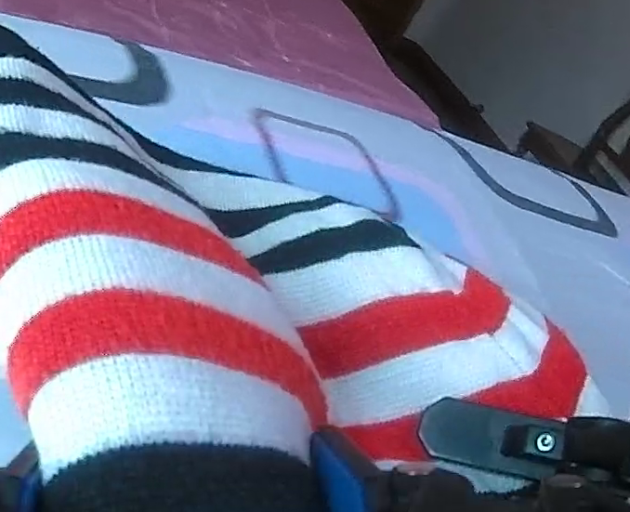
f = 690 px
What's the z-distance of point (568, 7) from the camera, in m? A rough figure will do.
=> 2.74 m
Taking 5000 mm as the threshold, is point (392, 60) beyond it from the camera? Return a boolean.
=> False
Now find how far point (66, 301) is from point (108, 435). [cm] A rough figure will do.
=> 3 cm
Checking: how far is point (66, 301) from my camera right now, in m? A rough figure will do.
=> 0.13 m
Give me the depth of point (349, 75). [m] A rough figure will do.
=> 1.37 m
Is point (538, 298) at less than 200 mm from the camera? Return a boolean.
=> False
